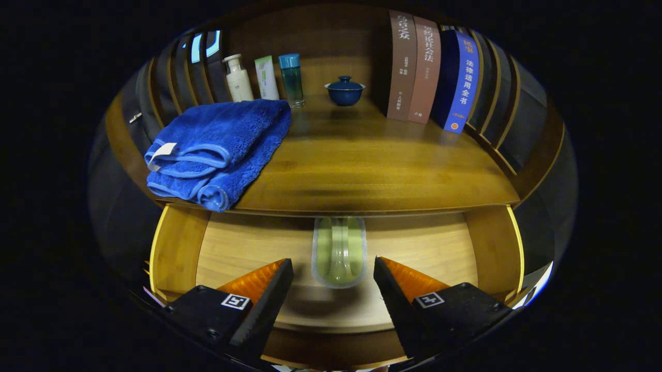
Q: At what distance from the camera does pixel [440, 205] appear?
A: 135 mm.
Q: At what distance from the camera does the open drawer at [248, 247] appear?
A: 226 mm.
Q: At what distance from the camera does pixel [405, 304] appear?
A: 67 mm.
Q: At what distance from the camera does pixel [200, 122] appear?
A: 150 mm.
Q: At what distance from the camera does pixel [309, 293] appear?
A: 186 mm.
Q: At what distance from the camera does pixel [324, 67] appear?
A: 275 mm.
